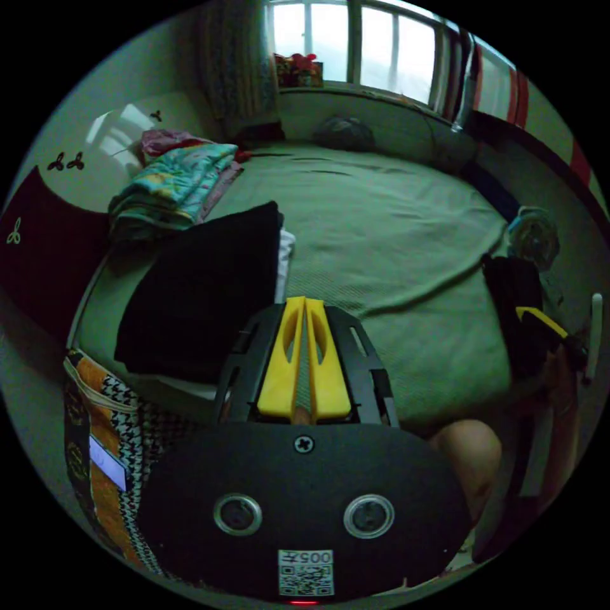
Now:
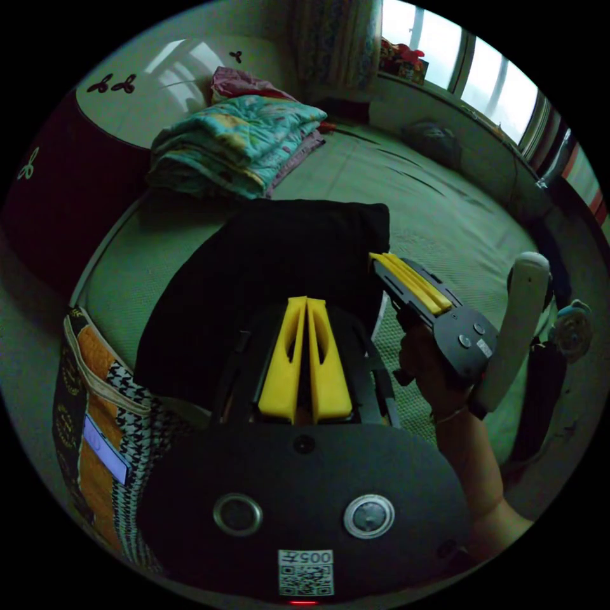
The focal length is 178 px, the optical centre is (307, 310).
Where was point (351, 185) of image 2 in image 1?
[263, 197]
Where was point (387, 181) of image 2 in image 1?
[296, 182]
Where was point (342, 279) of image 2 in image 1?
[242, 256]
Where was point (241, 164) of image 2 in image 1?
[172, 207]
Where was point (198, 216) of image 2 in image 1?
[153, 255]
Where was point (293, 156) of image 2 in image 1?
[214, 190]
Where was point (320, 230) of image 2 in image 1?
[223, 232]
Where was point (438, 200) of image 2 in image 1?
[347, 180]
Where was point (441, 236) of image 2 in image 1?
[346, 206]
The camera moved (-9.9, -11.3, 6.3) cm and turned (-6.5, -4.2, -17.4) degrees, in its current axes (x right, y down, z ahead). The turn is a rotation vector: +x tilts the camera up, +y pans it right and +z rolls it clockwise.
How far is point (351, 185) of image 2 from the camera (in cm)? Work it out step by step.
Match in image 1: (263, 197)
Lens distortion: too large to triangulate
Estimated depth: about 40.0 cm
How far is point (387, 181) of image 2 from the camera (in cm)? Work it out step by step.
Match in image 1: (296, 182)
Lens distortion: too large to triangulate
Estimated depth: about 43.1 cm
